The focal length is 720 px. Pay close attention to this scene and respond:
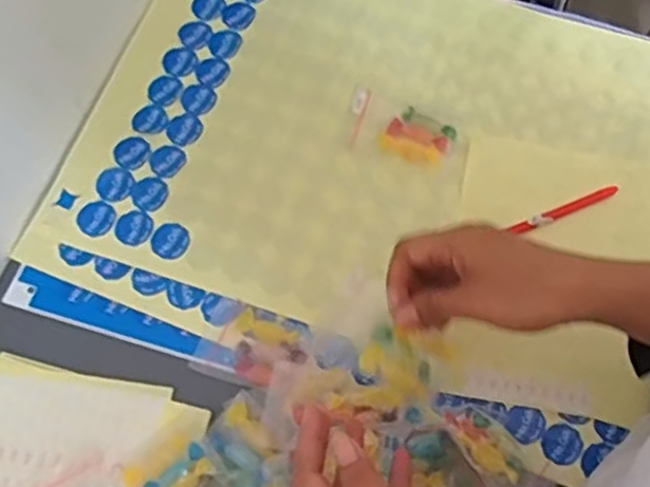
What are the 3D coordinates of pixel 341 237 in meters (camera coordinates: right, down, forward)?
(0.014, -0.005, 0.541)

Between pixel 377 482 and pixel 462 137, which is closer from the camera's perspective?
pixel 377 482

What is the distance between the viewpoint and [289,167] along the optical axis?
568 millimetres

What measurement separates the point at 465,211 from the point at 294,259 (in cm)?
13.4

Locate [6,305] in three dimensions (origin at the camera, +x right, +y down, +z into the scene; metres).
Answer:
(-0.225, 0.046, 0.555)

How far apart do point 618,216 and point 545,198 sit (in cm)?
5.7

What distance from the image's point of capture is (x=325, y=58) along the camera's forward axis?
60.6 cm

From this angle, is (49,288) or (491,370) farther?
(49,288)

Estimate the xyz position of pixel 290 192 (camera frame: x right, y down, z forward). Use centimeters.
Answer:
(-2.4, -3.8, 56.0)

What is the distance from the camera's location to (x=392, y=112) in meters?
0.57

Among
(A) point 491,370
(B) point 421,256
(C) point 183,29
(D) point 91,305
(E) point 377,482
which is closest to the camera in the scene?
(E) point 377,482

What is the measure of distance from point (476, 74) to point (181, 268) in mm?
276

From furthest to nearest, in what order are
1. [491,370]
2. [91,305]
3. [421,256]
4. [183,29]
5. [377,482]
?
[183,29], [91,305], [491,370], [421,256], [377,482]

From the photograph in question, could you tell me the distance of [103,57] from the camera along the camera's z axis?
0.60 m

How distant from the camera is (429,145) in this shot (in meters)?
0.55

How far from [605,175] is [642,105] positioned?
0.232ft

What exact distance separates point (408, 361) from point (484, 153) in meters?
0.20

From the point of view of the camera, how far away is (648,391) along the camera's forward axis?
47.9 cm

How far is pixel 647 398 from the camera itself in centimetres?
47.9

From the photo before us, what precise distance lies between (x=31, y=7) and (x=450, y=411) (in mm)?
427

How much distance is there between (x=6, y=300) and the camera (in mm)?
556

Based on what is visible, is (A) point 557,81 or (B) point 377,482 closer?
(B) point 377,482

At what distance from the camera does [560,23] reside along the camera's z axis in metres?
0.57
